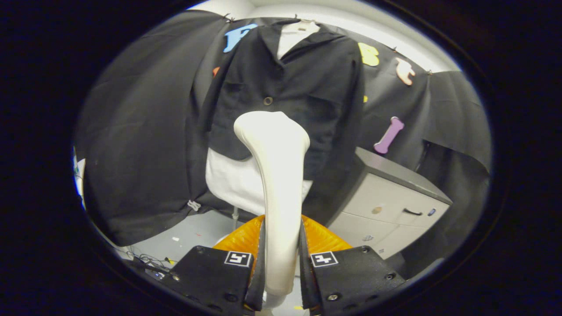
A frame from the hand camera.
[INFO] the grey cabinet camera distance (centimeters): 28.2
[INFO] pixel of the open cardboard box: open cardboard box not found
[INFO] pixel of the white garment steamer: column 276, row 175
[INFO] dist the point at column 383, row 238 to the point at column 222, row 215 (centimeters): 128.9
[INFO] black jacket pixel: column 299, row 87
